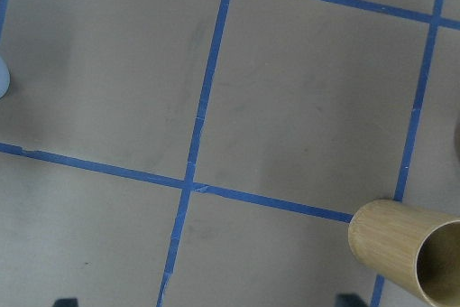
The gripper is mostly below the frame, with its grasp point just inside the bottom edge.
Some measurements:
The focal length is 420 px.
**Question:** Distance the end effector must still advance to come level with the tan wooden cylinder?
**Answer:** 203 mm

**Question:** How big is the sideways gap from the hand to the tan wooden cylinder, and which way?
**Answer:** 192 mm to the right

